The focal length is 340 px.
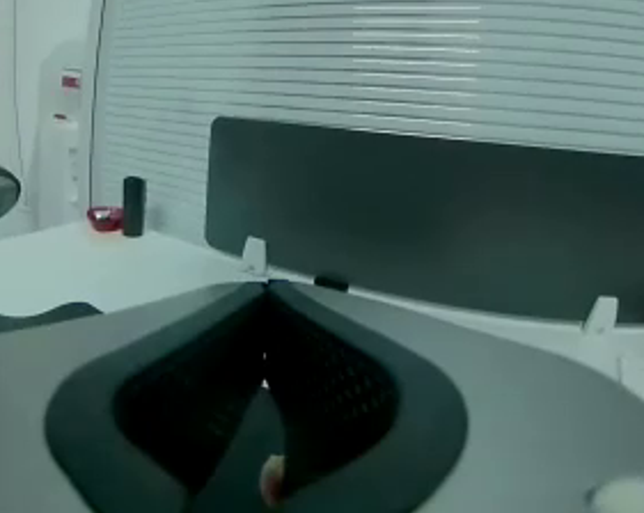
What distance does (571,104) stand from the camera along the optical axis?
1.330 ft

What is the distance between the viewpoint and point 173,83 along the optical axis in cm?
56.5

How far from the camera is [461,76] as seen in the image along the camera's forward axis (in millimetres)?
432

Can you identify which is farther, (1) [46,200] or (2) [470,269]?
(1) [46,200]

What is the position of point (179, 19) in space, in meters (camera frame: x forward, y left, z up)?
(0.513, 0.269, 0.433)

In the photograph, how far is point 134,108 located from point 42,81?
146.0 cm

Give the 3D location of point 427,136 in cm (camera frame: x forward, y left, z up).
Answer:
(45.4, -14.8, 15.5)

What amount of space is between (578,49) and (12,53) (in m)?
2.192

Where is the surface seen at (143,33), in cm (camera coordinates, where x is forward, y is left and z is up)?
(54.6, 36.8, 43.3)

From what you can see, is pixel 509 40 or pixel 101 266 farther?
pixel 101 266

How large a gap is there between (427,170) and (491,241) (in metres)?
0.131

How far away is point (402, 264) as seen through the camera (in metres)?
0.522

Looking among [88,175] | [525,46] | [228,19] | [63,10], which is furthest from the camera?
[63,10]

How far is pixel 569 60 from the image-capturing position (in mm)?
383

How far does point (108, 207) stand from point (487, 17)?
794 millimetres

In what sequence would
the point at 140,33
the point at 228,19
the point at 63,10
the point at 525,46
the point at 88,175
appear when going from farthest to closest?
the point at 63,10 > the point at 88,175 > the point at 140,33 > the point at 228,19 > the point at 525,46

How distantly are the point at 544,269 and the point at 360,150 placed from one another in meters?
0.303

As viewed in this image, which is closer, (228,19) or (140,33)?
(228,19)

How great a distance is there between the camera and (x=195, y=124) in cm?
57.9

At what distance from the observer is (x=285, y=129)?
0.497 m

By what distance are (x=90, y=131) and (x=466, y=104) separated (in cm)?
78.3

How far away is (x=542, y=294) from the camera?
0.480 meters

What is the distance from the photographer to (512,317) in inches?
19.93
